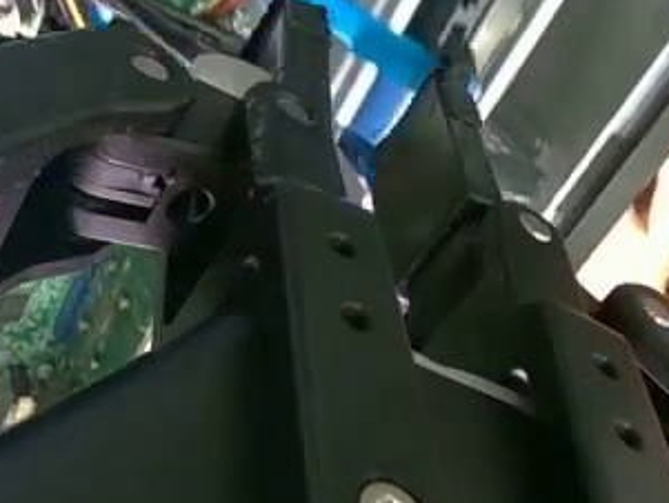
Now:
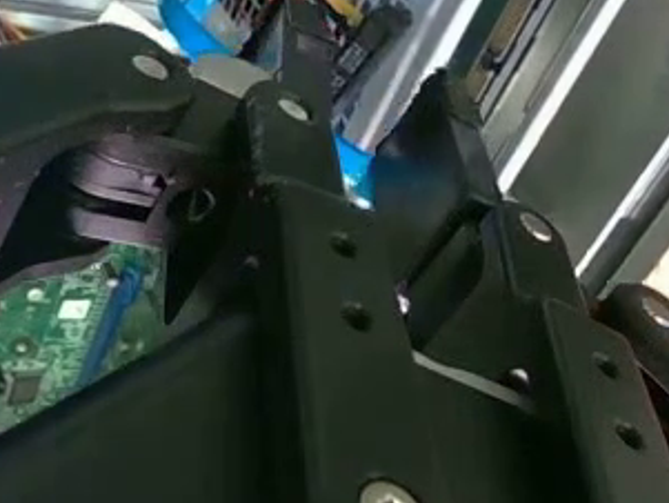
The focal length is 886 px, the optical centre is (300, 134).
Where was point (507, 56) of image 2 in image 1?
out of view
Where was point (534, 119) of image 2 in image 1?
[531, 20]
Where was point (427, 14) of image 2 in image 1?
out of view
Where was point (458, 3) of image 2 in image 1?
out of view
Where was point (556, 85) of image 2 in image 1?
out of view
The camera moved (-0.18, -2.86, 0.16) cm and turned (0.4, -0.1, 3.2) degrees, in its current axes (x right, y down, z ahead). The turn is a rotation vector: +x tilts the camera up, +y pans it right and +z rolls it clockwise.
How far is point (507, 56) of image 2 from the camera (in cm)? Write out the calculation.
Match in image 1: out of view, so can't triangulate
Depth: about 22.1 cm
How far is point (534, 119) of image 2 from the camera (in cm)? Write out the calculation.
Match in image 1: (531, 20)
Lens distortion: small
With the camera's turn undone = (531, 20) rotated by (-0.4, 0.1, -3.2) degrees = (526, 13)
Disparity in y = 13 - 119 = -106 px
Pixels from centre = 13 - 134 = -121 px
Depth = (focal length * move down - pixels from centre * move ahead) / disparity = (886 * (-2.86) - (-121) * 0.16) / (-106) = (-2533.96 - (-19.36)) / (-106) = -2514.6 / (-106) = 23.7 cm
